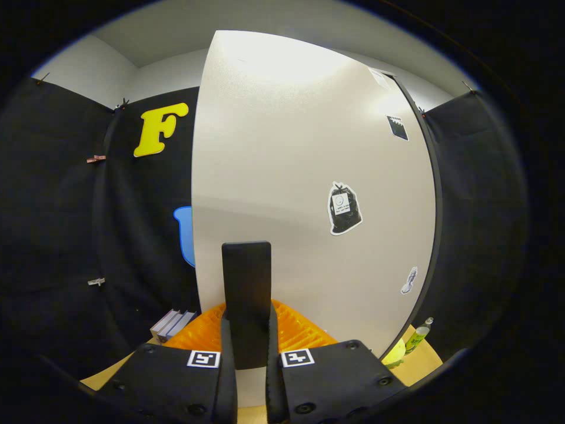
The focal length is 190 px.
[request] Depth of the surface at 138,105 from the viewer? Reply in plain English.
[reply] The camera is separated from the surface at 138,105 by 67.9 cm.
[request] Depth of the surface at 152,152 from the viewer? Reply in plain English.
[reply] The camera is separated from the surface at 152,152 by 68.1 cm.
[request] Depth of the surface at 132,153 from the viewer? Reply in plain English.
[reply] The camera is separated from the surface at 132,153 by 66.2 cm.
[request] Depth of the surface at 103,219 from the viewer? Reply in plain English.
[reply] The camera is separated from the surface at 103,219 by 58.9 cm.
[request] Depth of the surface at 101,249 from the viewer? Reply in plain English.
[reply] The camera is separated from the surface at 101,249 by 57.0 cm.
